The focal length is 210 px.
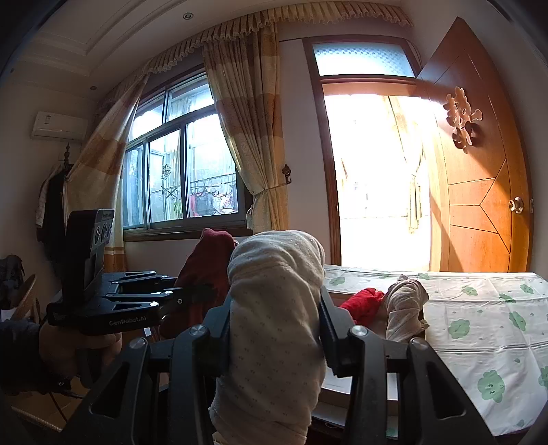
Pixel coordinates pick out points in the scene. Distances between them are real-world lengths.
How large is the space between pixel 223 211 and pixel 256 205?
1.114 feet

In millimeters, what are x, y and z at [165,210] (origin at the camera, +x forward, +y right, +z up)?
(1546, -917, 218)

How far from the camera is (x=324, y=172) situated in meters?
1.09

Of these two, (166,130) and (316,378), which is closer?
(316,378)

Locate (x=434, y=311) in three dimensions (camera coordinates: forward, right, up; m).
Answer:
(0.266, 0.265, -0.127)

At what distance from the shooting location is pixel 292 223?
116.7cm

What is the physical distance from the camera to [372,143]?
6.654 ft

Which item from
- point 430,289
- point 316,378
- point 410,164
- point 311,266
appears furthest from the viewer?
point 410,164

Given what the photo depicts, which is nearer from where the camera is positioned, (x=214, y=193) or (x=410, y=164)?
(x=214, y=193)

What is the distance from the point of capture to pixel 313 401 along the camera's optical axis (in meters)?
0.06

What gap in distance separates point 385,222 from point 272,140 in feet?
5.66

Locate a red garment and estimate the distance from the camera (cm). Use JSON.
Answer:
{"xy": [364, 301], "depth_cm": 28.2}

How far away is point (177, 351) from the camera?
5.4 centimetres

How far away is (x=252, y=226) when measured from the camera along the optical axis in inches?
44.76

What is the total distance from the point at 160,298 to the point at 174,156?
165.3 centimetres

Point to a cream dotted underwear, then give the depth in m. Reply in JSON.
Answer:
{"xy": [277, 287], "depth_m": 0.076}

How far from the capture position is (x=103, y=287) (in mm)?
136

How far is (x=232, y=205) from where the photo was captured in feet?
4.38

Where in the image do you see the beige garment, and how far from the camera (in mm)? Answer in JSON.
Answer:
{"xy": [405, 308], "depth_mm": 215}

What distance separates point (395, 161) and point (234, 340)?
251.4cm
